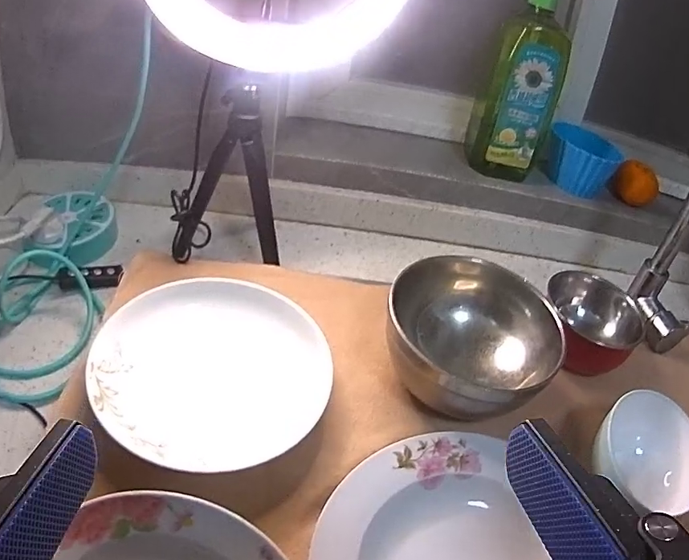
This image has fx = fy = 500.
What's the camera's distance to the white plate at (211, 373)? In cm, please.

35.7 cm

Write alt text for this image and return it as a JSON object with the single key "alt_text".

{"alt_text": "Gripper fingers above plates and bowls on a brown-covered surface, with a bright ring light behind them"}

Please tell me the depth of the spot at (187, 34) as seen from the camera. In cm, please.

32.7 cm

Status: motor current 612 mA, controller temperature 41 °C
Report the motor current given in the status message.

612 mA

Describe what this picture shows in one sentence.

Several white plates and bowls, some with floral designs, sit with two metal bowls on a brown-covered surface in front of a lit ring light on a tripod, with a green bottle, a blue cup and an orange fruit on the ledge behind.

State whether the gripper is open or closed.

Open

